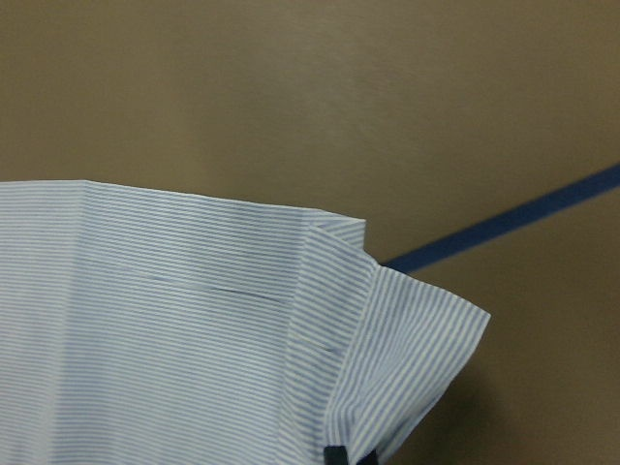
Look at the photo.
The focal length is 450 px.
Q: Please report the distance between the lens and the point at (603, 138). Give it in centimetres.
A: 21.3
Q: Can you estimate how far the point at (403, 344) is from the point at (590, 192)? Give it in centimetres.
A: 11.5
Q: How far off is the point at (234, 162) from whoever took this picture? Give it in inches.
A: 10.1
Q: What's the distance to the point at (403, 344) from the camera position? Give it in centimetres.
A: 19.5
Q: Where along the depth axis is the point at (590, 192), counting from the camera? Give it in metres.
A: 0.212
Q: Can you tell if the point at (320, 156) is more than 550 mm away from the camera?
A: no
